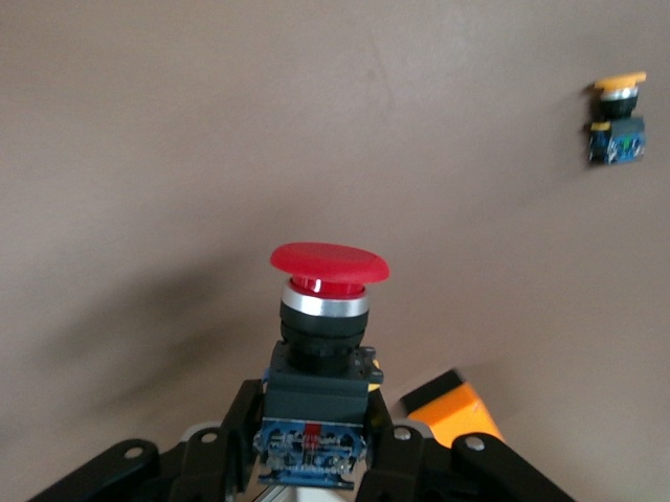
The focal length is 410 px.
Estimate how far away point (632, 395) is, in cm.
48.2
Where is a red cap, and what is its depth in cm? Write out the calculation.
Location: (328, 265)
Edges: (276, 267), (389, 274)
Size in pixels = √((389 − 276)² + (274 − 267)²) = 113 px
True size ≈ 3.5 cm
Distance = focal length × true size / size in pixels = 410 × 3.5 / 113 = 12.7 cm
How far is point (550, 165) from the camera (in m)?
0.401
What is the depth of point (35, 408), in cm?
40.9
